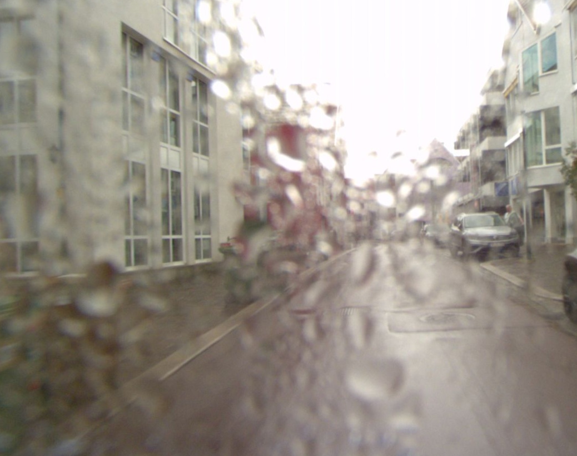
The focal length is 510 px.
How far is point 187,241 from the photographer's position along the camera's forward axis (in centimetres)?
1546

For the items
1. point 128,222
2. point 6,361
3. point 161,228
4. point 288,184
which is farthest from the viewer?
point 288,184

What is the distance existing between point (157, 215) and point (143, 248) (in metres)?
0.91

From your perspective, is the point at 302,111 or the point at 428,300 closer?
the point at 428,300

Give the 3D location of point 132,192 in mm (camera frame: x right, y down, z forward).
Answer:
(-3615, -861, 13139)

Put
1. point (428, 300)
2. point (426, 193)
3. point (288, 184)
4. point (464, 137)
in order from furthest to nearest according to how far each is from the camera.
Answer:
point (426, 193)
point (464, 137)
point (288, 184)
point (428, 300)

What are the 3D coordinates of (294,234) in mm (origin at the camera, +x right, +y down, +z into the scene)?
(782, 454, 34919)

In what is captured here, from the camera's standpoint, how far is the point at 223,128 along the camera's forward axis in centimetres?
1756

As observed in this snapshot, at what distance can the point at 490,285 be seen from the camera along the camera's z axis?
10672mm

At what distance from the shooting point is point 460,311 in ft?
26.6

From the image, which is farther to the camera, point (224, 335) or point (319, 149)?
point (319, 149)

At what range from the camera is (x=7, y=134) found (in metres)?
12.2

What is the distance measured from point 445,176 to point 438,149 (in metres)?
3.91

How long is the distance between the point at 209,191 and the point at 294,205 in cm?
1809

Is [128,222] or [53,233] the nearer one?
[53,233]

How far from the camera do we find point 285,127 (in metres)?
35.3

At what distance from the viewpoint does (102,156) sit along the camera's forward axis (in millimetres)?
11836

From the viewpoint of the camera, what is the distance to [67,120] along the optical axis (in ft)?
38.1

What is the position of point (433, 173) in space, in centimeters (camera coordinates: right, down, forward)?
(2134, -784, 7064)

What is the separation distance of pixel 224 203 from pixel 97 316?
1276 centimetres

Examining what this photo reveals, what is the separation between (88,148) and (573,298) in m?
9.81

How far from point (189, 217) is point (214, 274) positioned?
82.1 inches

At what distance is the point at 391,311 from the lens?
28.8 ft
